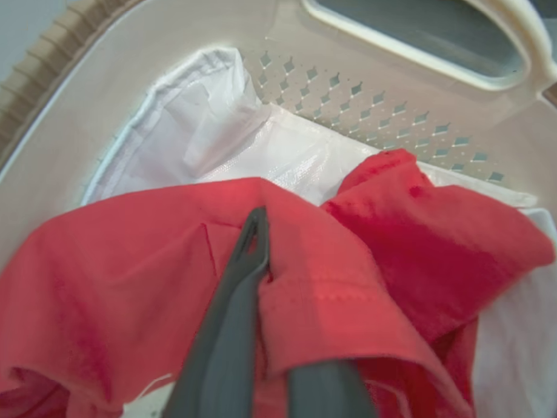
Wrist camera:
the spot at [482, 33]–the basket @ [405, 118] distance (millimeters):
53
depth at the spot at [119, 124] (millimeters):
128
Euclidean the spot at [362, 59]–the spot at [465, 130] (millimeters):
65
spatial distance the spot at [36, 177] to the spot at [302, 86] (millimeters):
141
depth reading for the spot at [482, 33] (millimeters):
119
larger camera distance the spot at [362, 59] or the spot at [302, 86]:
spot at [302, 86]
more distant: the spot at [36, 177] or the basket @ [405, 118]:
basket @ [405, 118]
